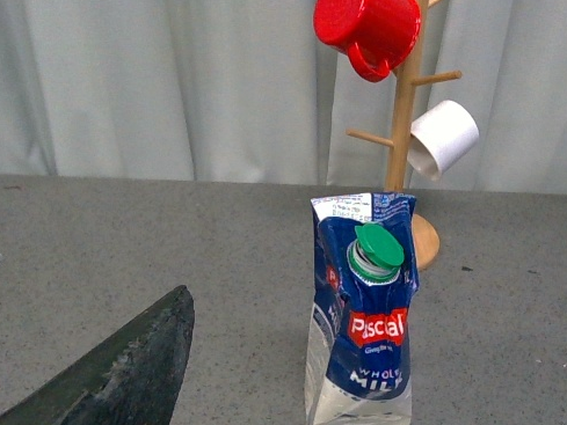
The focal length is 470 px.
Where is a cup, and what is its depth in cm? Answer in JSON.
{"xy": [368, 20], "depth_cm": 38.0}
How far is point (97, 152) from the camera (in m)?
0.663
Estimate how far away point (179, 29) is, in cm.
58.0
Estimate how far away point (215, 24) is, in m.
0.570
